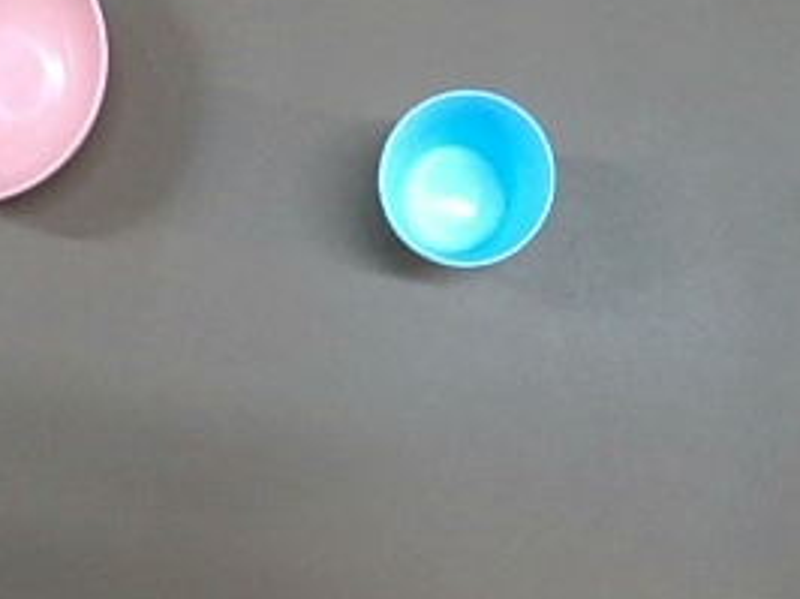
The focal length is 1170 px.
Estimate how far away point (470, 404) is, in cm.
59.8
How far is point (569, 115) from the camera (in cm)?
58.4
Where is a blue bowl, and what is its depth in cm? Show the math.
Position in the image: (464, 176)
Edge pixels: (467, 91), (467, 266)
Size in the image = 266 - 91 = 175 px
Physical size ~ 8.2 cm
Depth = focal length * physical size / size in the image = 1170 * 8.2 / 175 = 54.8 cm
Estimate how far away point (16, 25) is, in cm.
57.0
